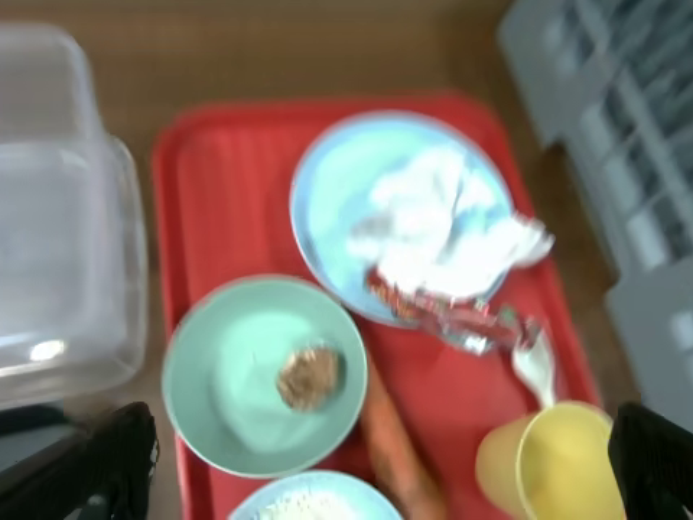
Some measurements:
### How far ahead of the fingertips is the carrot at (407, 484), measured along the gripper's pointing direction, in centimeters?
12.7 centimeters.

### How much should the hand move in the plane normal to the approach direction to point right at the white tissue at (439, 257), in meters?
Right: 0.039 meters, down: 0.081 meters.

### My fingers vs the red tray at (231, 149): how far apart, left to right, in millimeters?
Left: 128 millimeters.

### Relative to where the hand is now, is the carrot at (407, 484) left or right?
Right.

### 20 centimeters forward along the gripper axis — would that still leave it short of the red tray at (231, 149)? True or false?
True.

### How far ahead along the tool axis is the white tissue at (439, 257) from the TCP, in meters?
0.248 meters.

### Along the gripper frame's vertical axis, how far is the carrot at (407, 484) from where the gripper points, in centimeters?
Down: 17.8 centimeters.

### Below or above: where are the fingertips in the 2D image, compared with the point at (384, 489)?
Above.

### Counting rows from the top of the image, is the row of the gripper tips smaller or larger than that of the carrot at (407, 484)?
Smaller.

